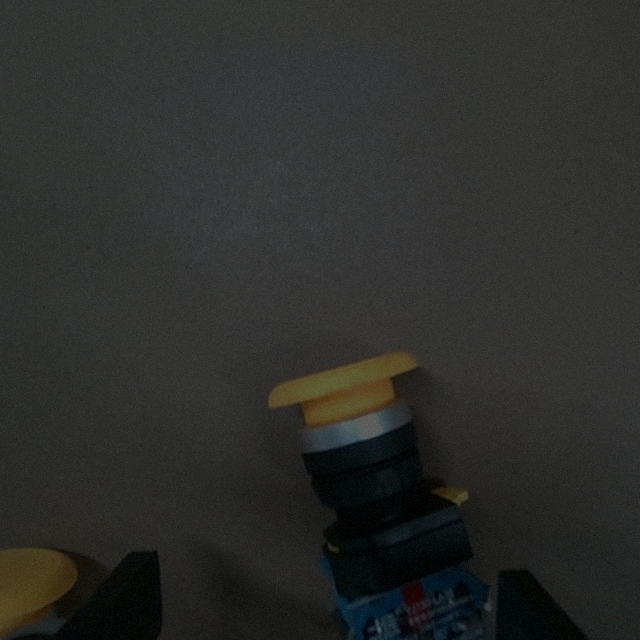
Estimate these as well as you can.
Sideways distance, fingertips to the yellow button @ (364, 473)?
0.8 centimetres to the right.

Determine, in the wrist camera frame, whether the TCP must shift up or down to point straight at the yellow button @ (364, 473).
Up.

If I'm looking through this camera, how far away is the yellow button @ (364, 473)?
~14.1 centimetres.

